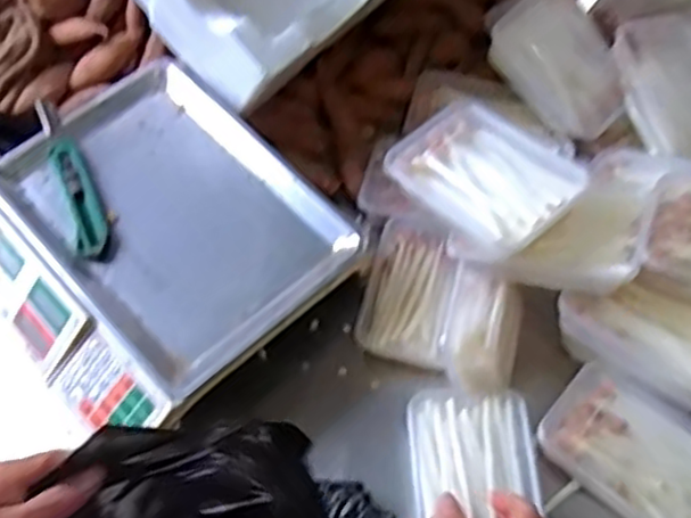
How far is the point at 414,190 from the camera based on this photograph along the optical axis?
728 millimetres

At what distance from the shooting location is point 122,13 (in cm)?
95.4

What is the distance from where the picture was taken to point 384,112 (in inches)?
37.63

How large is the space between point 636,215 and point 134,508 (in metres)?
0.48

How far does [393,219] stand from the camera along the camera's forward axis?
85.4cm

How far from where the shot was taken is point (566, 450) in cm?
71.2

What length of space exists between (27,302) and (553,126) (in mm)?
593

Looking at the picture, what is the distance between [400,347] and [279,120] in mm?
313

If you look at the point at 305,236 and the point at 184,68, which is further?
the point at 184,68

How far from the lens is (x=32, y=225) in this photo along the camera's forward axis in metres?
0.79

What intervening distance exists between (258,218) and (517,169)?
25.3 centimetres

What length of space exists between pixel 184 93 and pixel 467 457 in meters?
0.48

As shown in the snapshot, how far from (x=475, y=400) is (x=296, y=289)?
0.653 feet

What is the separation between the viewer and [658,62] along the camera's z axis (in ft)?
2.80

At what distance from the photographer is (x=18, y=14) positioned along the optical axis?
0.94 m

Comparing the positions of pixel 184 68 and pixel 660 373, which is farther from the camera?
pixel 184 68

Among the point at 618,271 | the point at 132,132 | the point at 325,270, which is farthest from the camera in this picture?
the point at 132,132

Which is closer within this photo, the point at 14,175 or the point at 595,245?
the point at 595,245

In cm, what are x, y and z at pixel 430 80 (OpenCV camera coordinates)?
(9.9, -20.7, 94.2)

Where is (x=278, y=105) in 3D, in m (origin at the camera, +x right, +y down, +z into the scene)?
(-0.079, -0.176, 0.921)

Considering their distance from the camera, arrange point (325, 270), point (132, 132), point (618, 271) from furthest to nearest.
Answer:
point (132, 132)
point (325, 270)
point (618, 271)

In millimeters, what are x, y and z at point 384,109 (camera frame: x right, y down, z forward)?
(45, -176, 956)

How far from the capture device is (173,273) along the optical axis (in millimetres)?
765
